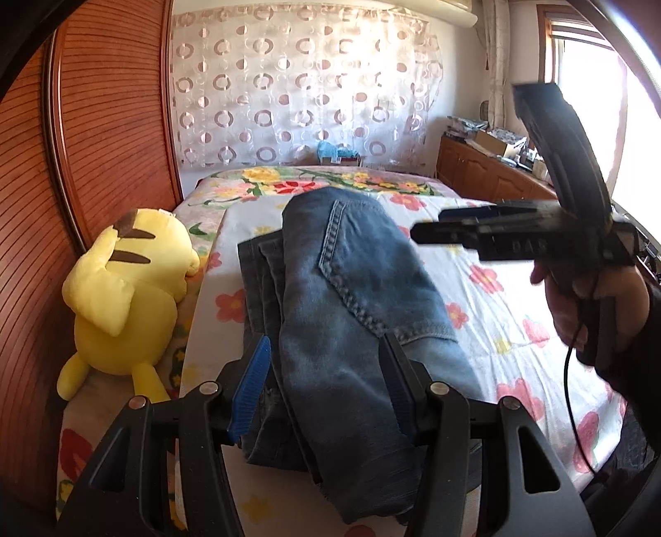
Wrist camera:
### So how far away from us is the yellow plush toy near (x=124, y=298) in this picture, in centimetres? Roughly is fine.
32 cm.

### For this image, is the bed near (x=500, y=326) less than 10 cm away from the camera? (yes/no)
No.

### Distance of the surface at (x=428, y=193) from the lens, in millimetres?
1219 mm.

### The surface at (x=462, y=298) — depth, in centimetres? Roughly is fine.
25 cm.

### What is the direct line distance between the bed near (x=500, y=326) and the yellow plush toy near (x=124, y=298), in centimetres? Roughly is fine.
51 cm.

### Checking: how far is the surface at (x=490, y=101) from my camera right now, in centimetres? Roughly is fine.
139 cm.

